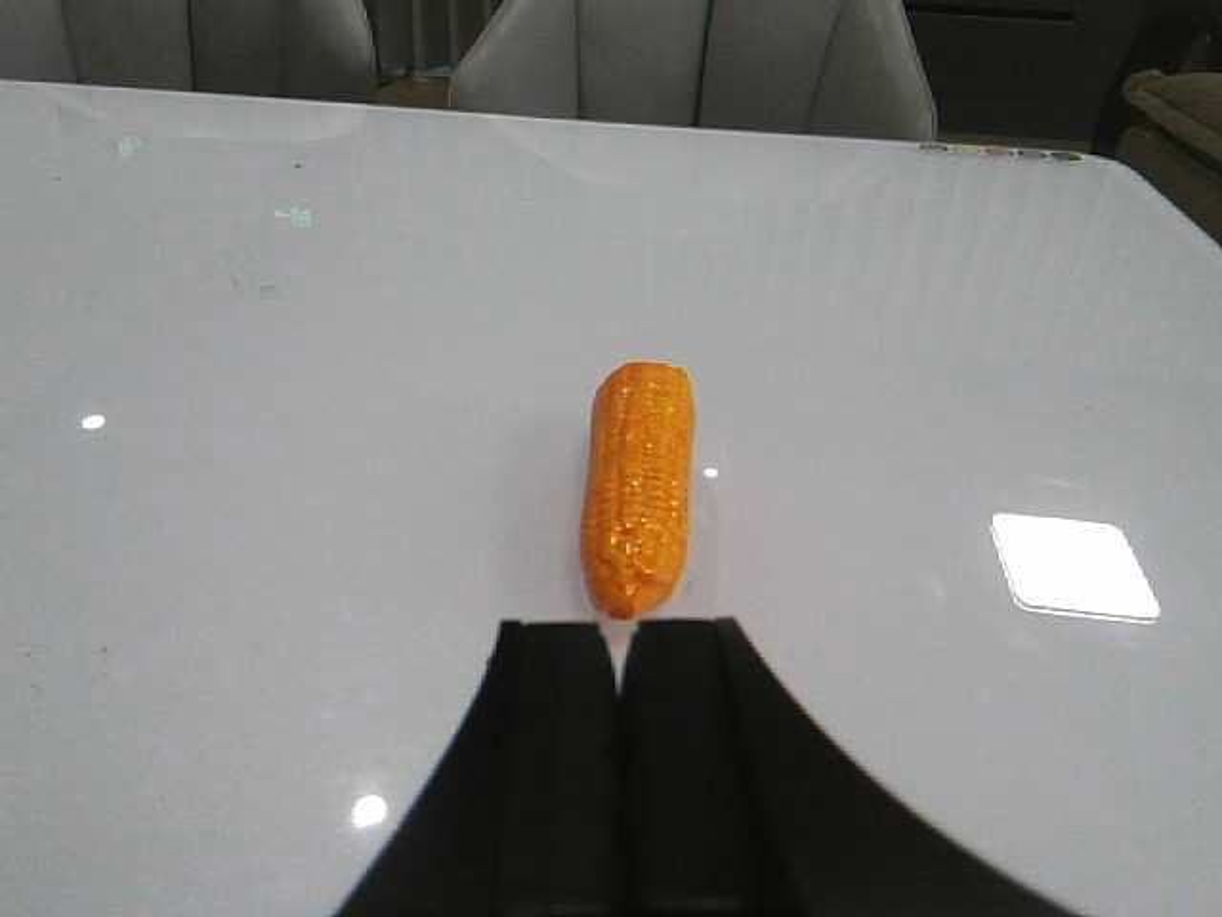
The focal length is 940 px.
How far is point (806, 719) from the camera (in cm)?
9.1
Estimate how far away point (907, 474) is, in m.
0.42
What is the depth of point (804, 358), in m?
0.50
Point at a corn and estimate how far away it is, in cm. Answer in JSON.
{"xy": [640, 484], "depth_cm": 33.7}
